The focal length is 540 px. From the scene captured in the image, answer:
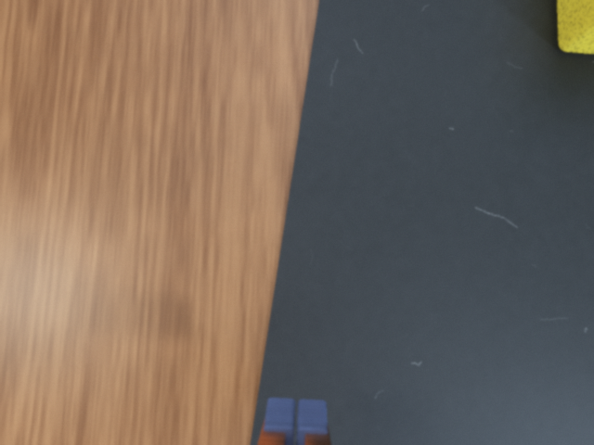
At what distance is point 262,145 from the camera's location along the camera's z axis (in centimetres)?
22.7

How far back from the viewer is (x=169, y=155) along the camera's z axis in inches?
8.78

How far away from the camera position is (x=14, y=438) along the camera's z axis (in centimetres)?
20.2

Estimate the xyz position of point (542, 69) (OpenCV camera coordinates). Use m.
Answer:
(0.109, -0.068, 0.240)

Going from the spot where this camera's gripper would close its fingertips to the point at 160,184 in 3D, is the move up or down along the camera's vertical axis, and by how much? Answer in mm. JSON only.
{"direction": "up", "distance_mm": 73}

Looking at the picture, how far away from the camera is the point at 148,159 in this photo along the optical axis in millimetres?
222

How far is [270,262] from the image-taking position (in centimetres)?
22.0

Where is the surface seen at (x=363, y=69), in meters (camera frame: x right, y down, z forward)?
(0.029, -0.066, 0.234)

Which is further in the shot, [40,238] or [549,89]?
[549,89]

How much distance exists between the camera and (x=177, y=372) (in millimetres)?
210

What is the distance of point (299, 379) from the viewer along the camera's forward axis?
0.212 m

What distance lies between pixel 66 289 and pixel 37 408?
0.045 metres

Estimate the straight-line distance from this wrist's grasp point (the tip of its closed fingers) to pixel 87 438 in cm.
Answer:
9.4

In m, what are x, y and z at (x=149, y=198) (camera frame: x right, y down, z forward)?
(-0.060, -0.010, 0.220)

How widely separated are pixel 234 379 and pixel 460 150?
0.438ft

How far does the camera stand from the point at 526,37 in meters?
0.242

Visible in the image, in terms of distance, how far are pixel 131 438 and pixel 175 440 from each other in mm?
17

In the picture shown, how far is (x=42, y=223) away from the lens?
0.704ft

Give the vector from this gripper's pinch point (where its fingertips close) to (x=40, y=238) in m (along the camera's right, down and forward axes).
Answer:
(-0.101, -0.051, 0.055)

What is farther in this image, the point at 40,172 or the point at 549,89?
the point at 549,89

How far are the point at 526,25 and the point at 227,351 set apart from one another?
0.634 feet

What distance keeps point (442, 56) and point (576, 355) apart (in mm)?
138

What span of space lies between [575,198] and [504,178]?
3.2 centimetres

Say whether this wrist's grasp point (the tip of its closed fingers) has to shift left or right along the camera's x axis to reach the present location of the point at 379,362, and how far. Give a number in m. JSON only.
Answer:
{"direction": "right", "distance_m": 0.033}

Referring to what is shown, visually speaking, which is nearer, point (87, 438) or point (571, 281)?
point (87, 438)
